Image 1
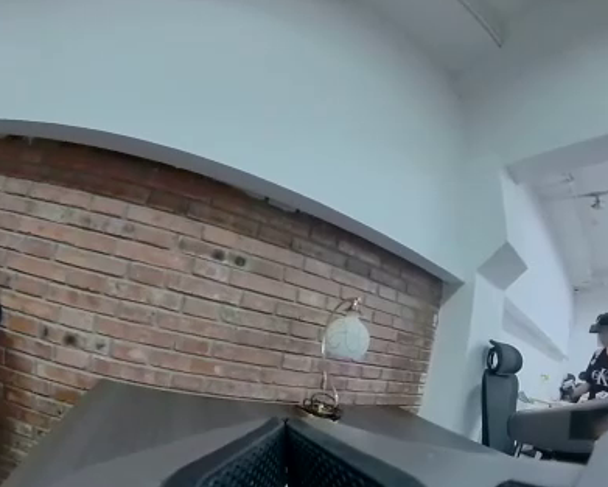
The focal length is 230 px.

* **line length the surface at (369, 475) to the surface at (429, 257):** 107 cm
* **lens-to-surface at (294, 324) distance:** 78 cm
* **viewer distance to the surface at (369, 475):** 5 cm
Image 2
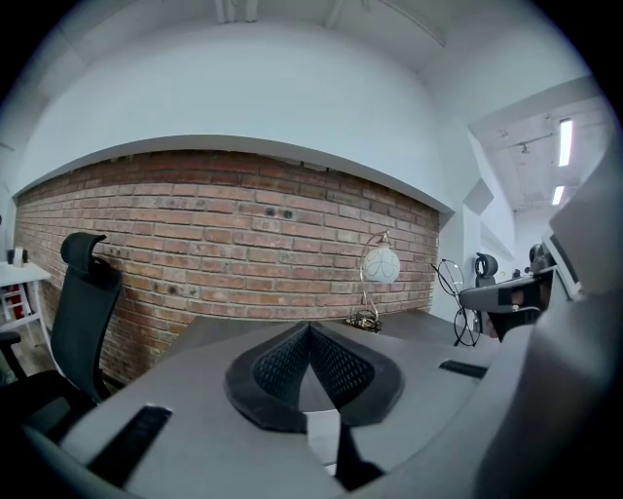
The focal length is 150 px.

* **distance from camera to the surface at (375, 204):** 70 cm
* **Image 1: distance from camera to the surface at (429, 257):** 98 cm
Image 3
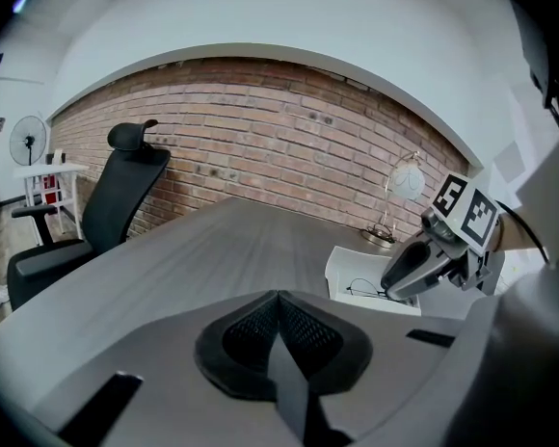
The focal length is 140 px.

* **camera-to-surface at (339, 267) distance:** 25 cm
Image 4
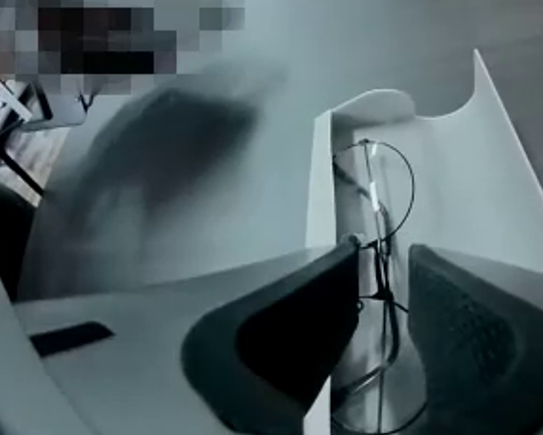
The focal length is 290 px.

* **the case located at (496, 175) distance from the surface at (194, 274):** 17 cm
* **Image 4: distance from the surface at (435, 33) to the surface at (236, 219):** 20 cm
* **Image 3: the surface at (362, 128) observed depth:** 55 cm
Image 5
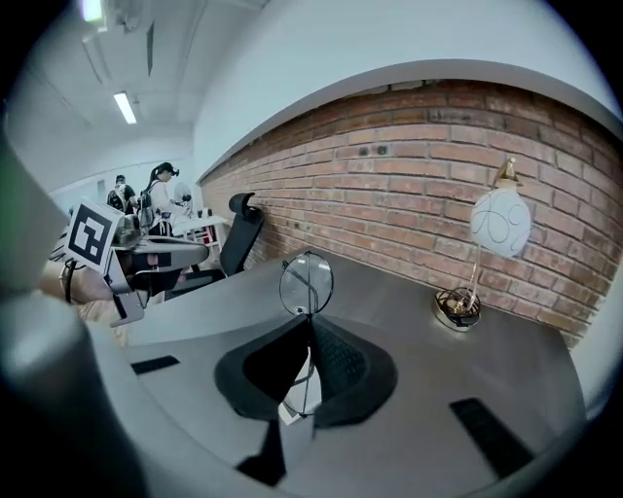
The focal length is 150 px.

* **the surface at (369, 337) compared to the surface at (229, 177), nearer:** The surface at (369, 337)
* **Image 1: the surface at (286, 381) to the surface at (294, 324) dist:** 21 cm
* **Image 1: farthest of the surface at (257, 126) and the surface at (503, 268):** The surface at (503, 268)
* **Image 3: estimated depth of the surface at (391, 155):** 57 cm
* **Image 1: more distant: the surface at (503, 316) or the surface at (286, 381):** The surface at (503, 316)
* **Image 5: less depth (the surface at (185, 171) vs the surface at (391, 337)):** The surface at (391, 337)
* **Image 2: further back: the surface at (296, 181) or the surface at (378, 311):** The surface at (378, 311)
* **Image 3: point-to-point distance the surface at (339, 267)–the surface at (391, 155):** 69 cm
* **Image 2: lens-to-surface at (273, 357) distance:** 7 cm
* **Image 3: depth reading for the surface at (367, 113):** 52 cm
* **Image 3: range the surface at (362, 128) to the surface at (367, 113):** 9 cm
